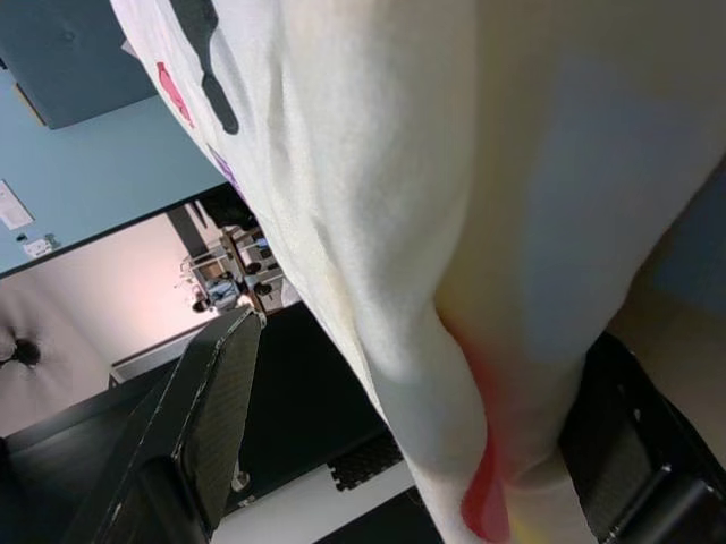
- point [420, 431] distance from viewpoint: 3 in
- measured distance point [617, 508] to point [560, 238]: 2 in
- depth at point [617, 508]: 3 in
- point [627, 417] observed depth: 3 in
